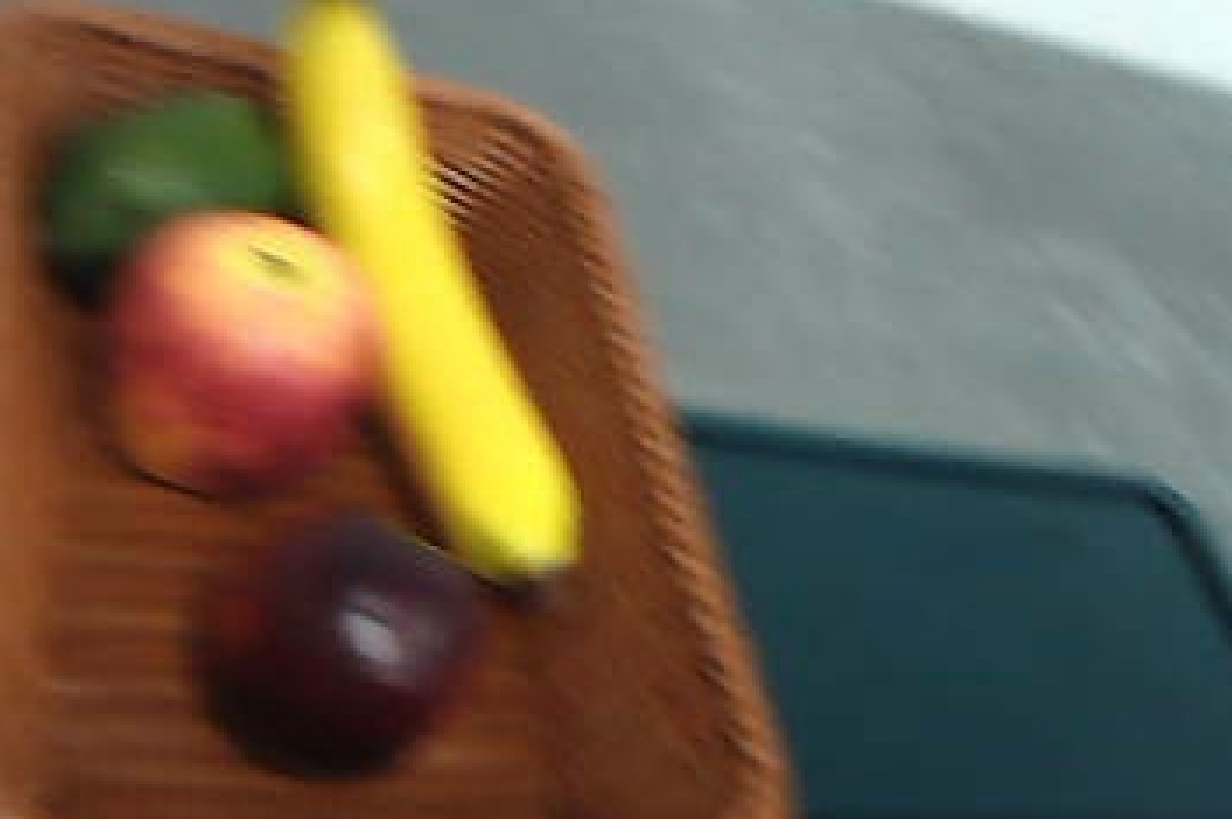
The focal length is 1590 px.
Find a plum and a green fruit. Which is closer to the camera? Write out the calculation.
Plum: pixel (341, 642), depth ≈ 35.0 cm
Green fruit: pixel (159, 169), depth ≈ 43.1 cm
Comparison: 35.0 < 43.1
Closer to the camera: plum
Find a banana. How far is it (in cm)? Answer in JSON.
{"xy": [418, 281], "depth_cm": 45.2}
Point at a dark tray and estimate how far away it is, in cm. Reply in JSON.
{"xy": [981, 635], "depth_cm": 53.8}
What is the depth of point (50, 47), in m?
0.46
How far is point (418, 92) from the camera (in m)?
0.50
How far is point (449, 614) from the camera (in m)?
0.36
